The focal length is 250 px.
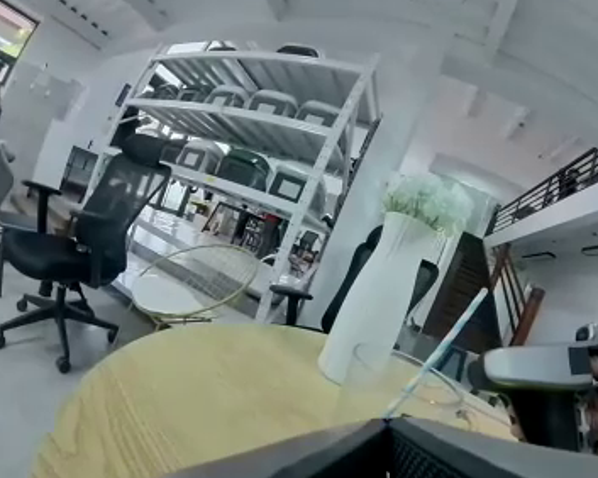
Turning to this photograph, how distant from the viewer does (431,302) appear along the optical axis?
10.479ft

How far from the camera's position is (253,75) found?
192.2 cm

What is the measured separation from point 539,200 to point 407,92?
466.3 centimetres

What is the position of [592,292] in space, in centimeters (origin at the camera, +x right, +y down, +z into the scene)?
(442.8, 59.5, 222.6)

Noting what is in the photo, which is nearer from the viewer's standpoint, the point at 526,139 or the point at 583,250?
the point at 583,250

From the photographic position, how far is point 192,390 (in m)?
0.213

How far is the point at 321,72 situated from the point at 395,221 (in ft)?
5.189

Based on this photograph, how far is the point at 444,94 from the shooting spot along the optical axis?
6180mm

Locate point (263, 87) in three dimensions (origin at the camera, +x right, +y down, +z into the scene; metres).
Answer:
(-0.329, -1.203, 2.048)

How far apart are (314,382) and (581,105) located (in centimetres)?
280.1

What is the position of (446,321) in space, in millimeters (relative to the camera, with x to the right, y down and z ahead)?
(2278, 1259, 3409)

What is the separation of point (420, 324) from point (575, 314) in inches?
109.84

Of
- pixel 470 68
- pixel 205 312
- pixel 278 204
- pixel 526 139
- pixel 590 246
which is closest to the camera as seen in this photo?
pixel 205 312

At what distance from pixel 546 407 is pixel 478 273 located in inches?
235.13

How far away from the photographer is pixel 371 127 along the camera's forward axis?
1.790m

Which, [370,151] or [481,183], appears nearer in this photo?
[370,151]

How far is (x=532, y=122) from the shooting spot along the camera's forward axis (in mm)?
4649

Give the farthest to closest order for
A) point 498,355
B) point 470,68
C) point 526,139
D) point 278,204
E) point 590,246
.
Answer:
point 526,139 > point 590,246 > point 470,68 > point 278,204 > point 498,355

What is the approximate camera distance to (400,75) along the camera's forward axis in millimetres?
1757

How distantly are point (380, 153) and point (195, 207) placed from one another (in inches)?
262.45

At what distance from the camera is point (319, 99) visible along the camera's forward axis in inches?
73.23

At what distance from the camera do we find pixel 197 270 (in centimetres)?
225.2

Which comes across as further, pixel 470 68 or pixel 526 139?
pixel 526 139
